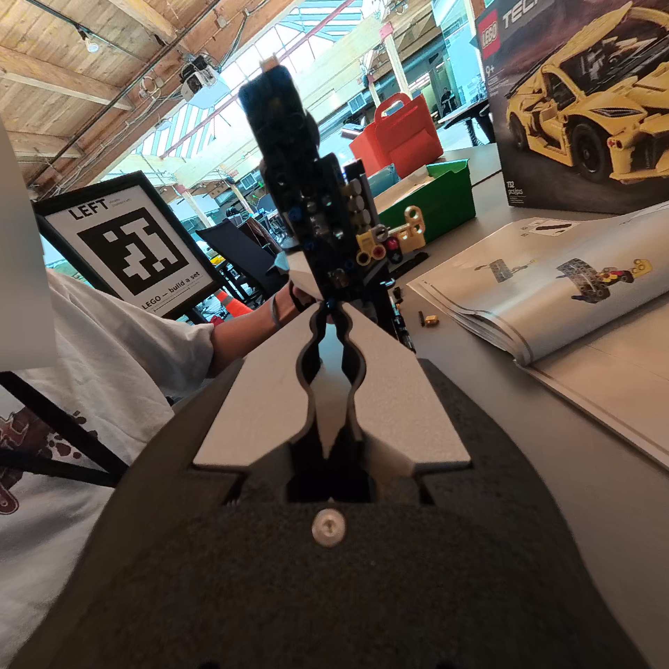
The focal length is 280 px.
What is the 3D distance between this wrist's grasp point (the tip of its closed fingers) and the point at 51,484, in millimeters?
318

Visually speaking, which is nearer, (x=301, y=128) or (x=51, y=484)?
(x=301, y=128)

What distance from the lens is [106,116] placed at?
4.189m

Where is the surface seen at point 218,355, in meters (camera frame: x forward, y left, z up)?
(0.460, 0.190, -0.035)

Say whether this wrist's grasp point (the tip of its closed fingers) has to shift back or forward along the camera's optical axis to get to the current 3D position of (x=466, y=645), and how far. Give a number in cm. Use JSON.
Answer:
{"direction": "back", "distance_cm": 11.4}

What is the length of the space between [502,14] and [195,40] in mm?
5475

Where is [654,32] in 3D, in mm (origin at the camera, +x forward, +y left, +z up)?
(225, -257, 242)

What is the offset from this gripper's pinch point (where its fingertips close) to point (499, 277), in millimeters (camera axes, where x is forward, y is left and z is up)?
(189, -202, 55)

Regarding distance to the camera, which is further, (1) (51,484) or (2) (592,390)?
(1) (51,484)

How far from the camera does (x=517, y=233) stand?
0.410m

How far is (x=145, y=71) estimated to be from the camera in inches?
144.96

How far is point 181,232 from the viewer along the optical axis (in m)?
0.704

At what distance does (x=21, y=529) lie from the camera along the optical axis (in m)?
0.233

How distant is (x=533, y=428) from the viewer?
0.193m

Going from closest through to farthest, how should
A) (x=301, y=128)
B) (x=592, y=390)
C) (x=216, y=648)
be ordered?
(x=216, y=648)
(x=301, y=128)
(x=592, y=390)

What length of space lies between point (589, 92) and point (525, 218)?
6.53 inches

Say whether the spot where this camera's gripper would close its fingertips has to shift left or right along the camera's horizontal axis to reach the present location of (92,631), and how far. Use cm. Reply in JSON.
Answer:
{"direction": "left", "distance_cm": 3.3}

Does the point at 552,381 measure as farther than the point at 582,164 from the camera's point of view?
No

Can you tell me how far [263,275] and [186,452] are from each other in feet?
4.902

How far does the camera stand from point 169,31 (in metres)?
3.516

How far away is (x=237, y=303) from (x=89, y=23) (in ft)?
11.831

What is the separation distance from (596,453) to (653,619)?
2.87 inches

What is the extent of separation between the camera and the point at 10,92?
313.4cm

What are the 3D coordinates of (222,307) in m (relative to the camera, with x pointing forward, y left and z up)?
(3.876, 1.547, 0.378)

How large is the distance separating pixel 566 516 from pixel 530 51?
47.4 cm

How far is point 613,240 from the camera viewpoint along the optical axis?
239mm

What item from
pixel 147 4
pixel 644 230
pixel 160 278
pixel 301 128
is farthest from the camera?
pixel 147 4
